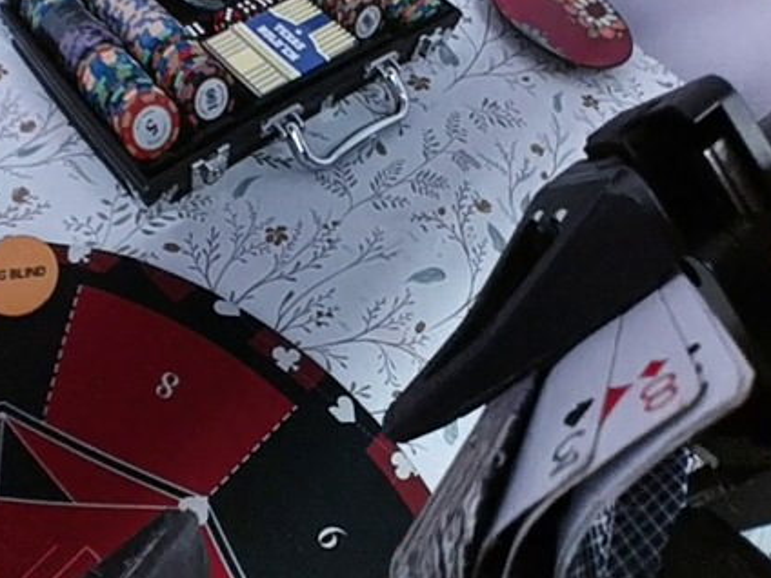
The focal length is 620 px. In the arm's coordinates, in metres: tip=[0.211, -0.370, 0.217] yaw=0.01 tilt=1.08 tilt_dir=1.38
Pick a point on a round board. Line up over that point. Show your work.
Round board: pixel (22, 448)
Where the gripper would land: (436, 549)
Error right in the picture ≈ -0.137 m
Error up in the picture ≈ 0.042 m
Picture right, in the arm's axes = (cos(yaw), sin(yaw)) = (cos(0.01), sin(0.01)) = (1.000, 0.010)
Picture up, in the arm's axes = (-sin(yaw), cos(yaw)) = (-0.010, 1.000)
Move = error right × picture right + error up × picture up = -0.137 × (1.000, 0.010) + 0.042 × (-0.010, 1.000) = (-0.137, 0.041) m
Goal = tip + move = (0.211, -0.370) + (-0.137, 0.041) = (0.074, -0.329) m
Distance to move = √((-0.137)² + 0.041²) = 0.143 m
Lined up already (within 0.02 m)? 0.143 ≥ 0.02, so no
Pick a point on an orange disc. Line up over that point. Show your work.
Orange disc: pixel (17, 275)
Where the gripper would land: (436, 549)
Error right in the picture ≈ -0.165 m
Error up in the picture ≈ 0.132 m
Picture right, in the arm's axes = (cos(yaw), sin(yaw)) = (cos(0.01), sin(0.01)) = (1.000, 0.010)
Picture up, in the arm's axes = (-sin(yaw), cos(yaw)) = (-0.010, 1.000)
Move = error right × picture right + error up × picture up = -0.165 × (1.000, 0.010) + 0.132 × (-0.010, 1.000) = (-0.166, 0.130) m
Goal = tip + move = (0.211, -0.370) + (-0.166, 0.130) = (0.045, -0.240) m
Distance to move = √((-0.166)² + 0.130²) = 0.211 m
Lined up already (within 0.02 m)? 0.211 ≥ 0.02, so no
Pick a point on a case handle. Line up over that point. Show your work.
Case handle: pixel (386, 69)
Where the gripper would land: (436, 549)
Error right in the picture ≈ 0.029 m (measured parallel to the ground, though from here the point appears left of the landing spot)
Error up in the picture ≈ 0.329 m
Picture right, in the arm's axes = (cos(yaw), sin(yaw)) = (cos(0.01), sin(0.01)) = (1.000, 0.010)
Picture up, in the arm's axes = (-sin(yaw), cos(yaw)) = (-0.010, 1.000)
Move = error right × picture right + error up × picture up = 0.029 × (1.000, 0.010) + 0.329 × (-0.010, 1.000) = (0.026, 0.329) m
Goal = tip + move = (0.211, -0.370) + (0.026, 0.329) = (0.237, -0.041) m
Distance to move = √(0.026² + 0.329²) = 0.330 m
Lined up already (within 0.02 m)? 0.330 ≥ 0.02, so no
